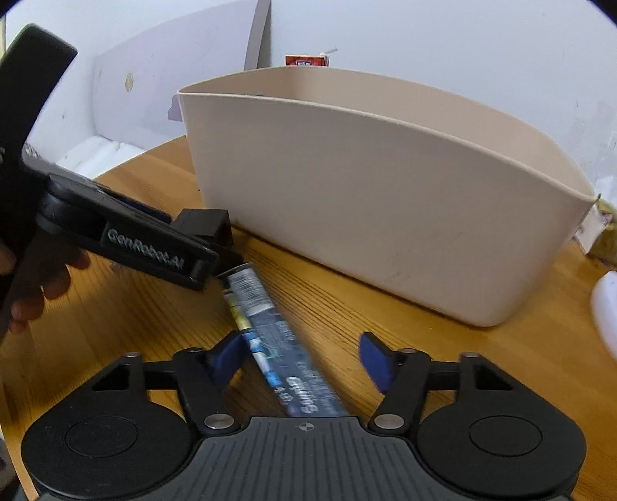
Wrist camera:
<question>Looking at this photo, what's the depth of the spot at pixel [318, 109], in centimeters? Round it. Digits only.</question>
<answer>11</answer>
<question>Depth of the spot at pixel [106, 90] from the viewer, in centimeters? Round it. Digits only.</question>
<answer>102</answer>
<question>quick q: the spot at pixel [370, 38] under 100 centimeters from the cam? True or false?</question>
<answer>true</answer>
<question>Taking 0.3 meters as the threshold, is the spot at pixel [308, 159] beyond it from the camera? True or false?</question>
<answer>false</answer>
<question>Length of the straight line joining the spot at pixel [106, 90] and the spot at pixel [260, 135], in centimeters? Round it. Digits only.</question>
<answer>160</answer>
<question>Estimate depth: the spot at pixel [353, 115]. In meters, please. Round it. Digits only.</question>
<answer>0.11</answer>
